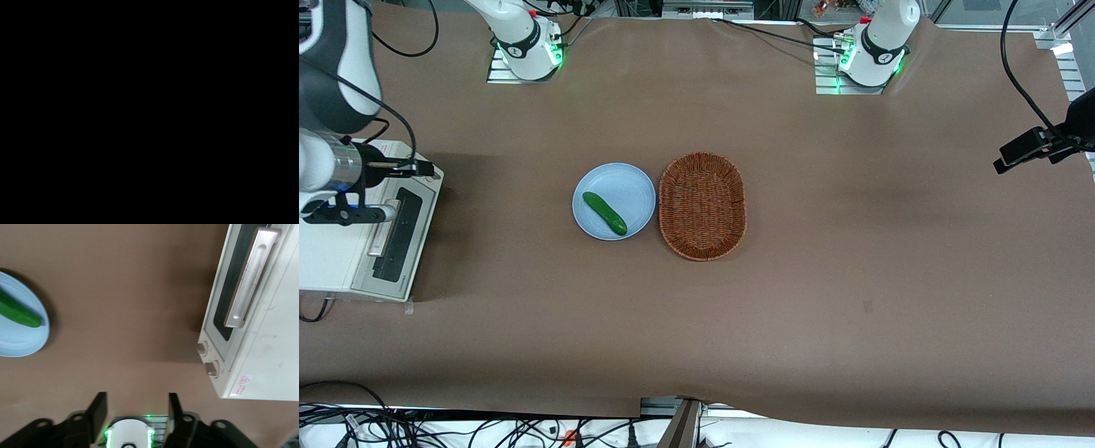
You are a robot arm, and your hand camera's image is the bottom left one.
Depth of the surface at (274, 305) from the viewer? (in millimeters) 241 millimeters.
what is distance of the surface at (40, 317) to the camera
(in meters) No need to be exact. 0.43 meters.
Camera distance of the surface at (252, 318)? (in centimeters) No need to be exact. 26 centimeters.
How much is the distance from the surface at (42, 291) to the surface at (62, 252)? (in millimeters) 105 millimeters.
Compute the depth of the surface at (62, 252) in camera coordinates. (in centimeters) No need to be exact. 38 centimeters.
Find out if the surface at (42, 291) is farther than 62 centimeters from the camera Nope.
